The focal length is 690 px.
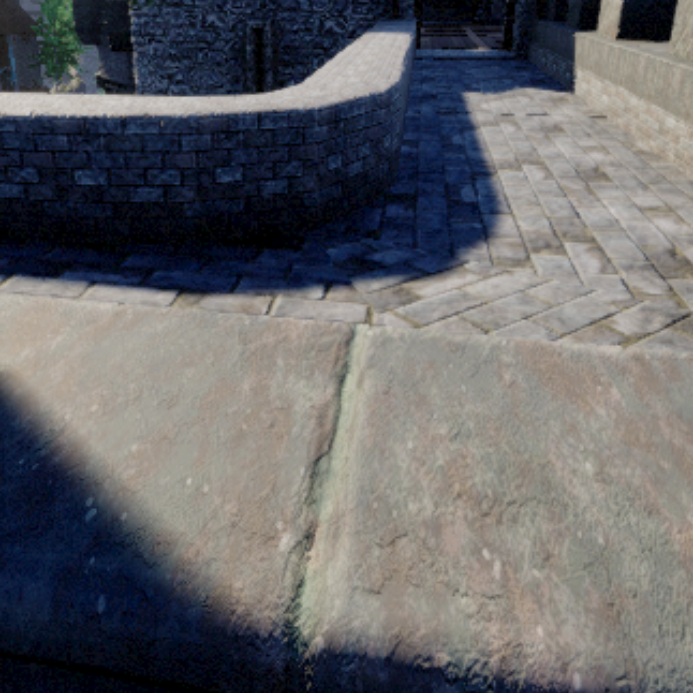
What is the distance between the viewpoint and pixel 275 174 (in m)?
5.26

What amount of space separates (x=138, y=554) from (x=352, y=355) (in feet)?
2.47

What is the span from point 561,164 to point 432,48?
50.8 ft

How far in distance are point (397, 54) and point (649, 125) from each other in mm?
3276

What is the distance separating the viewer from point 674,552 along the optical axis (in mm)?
1227

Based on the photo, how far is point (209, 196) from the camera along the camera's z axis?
202 inches

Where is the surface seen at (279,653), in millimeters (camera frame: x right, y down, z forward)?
(-101, 425, 1060)

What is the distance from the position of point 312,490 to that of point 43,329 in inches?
36.6

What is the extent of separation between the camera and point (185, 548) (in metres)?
1.16

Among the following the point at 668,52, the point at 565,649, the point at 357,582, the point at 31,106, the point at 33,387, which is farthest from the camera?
the point at 668,52

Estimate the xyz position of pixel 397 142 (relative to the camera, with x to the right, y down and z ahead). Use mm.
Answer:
(523, -2131, 6930)

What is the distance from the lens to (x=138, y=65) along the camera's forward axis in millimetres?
19561

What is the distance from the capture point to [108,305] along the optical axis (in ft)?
6.27

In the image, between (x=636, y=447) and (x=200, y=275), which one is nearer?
(x=636, y=447)

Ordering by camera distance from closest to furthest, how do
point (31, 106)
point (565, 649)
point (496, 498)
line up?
point (565, 649)
point (496, 498)
point (31, 106)

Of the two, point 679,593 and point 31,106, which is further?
point 31,106

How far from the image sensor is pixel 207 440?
1.41 meters

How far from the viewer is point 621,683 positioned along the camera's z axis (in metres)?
1.04

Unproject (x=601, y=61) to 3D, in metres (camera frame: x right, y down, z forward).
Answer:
(4.04, -4.58, 10.75)

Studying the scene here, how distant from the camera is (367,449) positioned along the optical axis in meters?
1.41

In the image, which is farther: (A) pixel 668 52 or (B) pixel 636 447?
(A) pixel 668 52

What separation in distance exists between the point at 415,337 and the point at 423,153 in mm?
6701

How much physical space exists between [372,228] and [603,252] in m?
1.79
